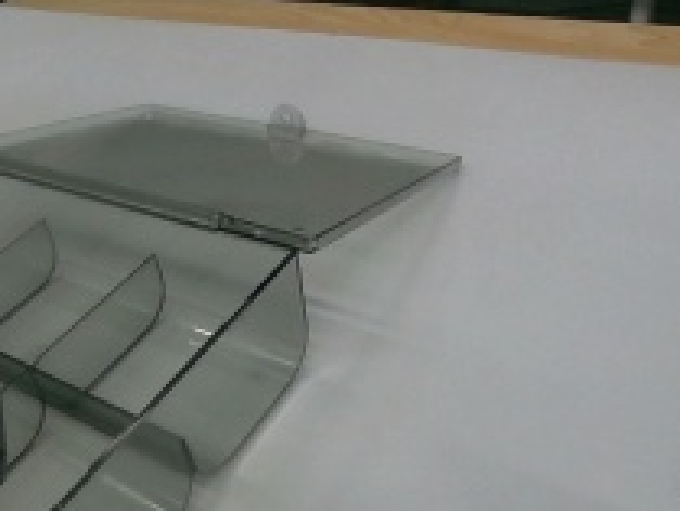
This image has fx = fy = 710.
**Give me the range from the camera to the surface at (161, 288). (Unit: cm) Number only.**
24.8

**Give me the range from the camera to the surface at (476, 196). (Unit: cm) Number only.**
29.6

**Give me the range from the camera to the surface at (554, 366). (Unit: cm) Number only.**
22.1

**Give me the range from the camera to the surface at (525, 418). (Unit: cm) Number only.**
20.7

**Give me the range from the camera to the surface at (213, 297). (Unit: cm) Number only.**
24.5

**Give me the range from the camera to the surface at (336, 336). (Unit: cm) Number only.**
23.9

